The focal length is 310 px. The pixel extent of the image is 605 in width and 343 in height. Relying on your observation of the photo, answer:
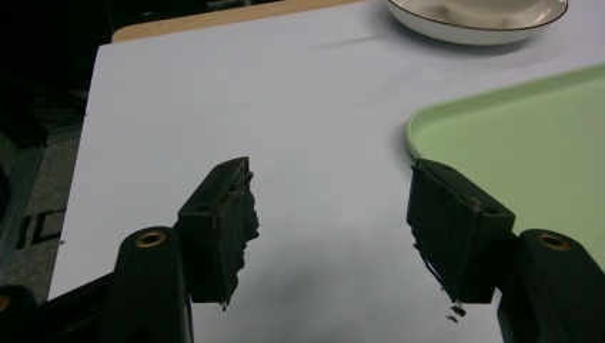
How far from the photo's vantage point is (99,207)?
0.643ft

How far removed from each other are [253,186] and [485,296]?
149 millimetres

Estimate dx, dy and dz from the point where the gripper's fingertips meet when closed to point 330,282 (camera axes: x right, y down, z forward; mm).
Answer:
(5, 49, 46)

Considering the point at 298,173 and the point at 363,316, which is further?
the point at 298,173

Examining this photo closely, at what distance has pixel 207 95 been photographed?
272mm

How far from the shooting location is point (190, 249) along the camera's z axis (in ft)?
0.243

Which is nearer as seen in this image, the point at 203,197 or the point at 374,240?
the point at 203,197

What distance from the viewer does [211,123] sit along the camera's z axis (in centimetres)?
24.7

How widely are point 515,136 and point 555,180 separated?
4.2 centimetres

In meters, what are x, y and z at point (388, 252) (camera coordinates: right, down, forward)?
(0.047, 0.044, 0.169)

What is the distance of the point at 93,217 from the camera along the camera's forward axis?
191mm

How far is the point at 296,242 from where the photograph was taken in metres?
0.175

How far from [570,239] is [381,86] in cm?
22.4

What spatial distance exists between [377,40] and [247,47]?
0.453ft

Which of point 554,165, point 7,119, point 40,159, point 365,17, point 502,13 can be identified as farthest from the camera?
point 40,159

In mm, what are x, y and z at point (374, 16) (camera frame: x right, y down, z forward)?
(86, -185, 368)

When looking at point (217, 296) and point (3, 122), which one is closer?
point (217, 296)

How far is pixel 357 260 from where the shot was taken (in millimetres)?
167

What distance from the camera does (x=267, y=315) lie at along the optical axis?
0.150 meters

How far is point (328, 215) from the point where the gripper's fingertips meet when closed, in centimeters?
7.6

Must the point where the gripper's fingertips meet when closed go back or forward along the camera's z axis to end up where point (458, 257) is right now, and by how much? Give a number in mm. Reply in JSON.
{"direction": "back", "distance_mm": 35}

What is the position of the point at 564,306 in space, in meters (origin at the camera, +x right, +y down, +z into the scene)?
(0.044, 0.023, 0.052)

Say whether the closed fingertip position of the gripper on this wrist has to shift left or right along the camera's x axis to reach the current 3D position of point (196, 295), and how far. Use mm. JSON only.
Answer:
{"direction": "left", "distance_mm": 36}

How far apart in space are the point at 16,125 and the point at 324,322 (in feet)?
4.487

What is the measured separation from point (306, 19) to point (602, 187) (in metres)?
0.318

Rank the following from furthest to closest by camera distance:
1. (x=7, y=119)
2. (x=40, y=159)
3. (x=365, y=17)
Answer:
1. (x=40, y=159)
2. (x=7, y=119)
3. (x=365, y=17)

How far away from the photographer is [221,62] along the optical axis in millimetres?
309
